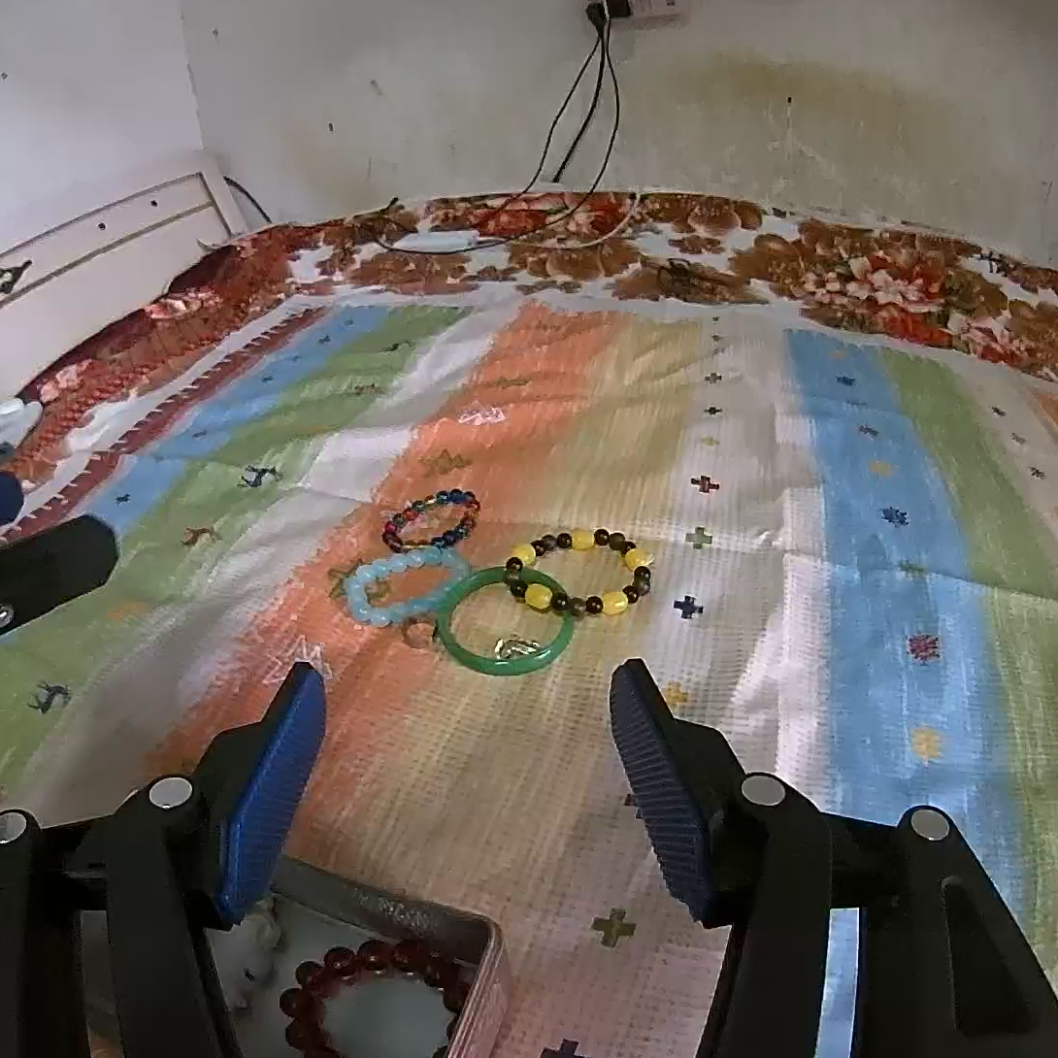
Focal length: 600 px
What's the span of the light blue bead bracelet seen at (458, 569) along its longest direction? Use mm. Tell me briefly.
75 mm or so.
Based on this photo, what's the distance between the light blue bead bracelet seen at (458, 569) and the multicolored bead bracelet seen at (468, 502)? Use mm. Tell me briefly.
Roughly 68 mm in a straight line.
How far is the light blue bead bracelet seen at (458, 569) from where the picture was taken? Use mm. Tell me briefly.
354 mm from the camera.
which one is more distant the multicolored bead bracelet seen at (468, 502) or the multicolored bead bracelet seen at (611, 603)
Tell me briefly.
It's the multicolored bead bracelet seen at (468, 502).
